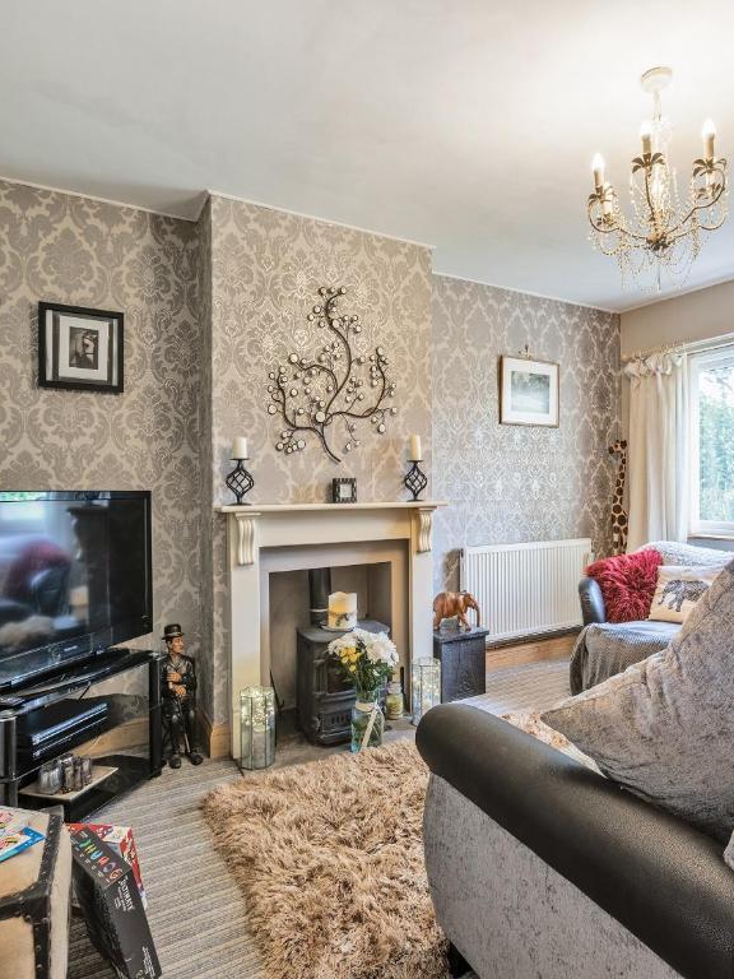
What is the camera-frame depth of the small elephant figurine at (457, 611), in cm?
370.7
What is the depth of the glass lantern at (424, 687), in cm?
327.3
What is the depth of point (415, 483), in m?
3.523
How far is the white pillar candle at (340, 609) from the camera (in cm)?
317.4
